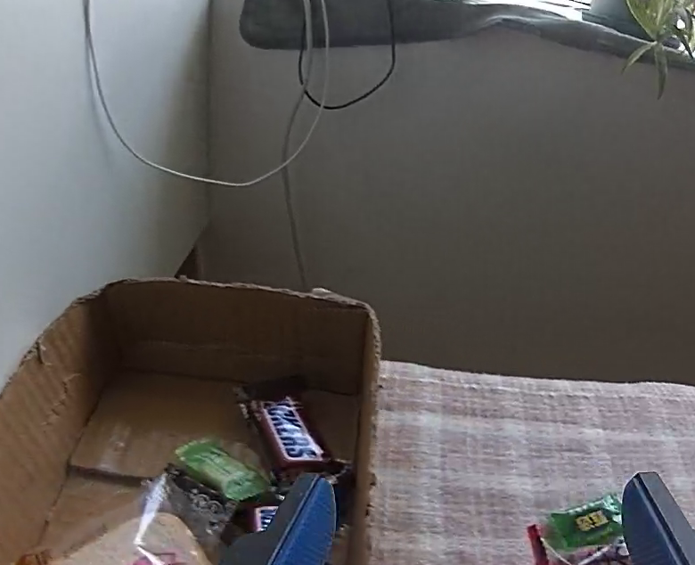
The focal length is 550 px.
What distance is point (604,123) from the camera at? (Unit: m) Tell me briefly.
It's roughly 0.609 meters from the lens.

What distance separates point (202,242) from the camera? (Unit: m) Tell me briefly.
Depth: 0.767 meters.

Find the depth of point (431,123). (Unit: m) Tell me briefly.
Close to 0.640 meters.

Which of these is closer to the viewer: point (208,68) or point (144,300)? Tell me briefly.
That's point (144,300).

So how far away from us is point (428,250) in this picture? (Unit: m) Tell me briefly.
The camera is 0.728 meters from point (428,250).

What's the as-the-crow-flies distance from point (144,300) to point (432,151)? (Unit: m) Tell me briefly.
approx 0.454 meters

Camera distance of point (432,151)? (Unit: m) Tell me briefly.
Roughly 0.658 meters from the viewpoint.

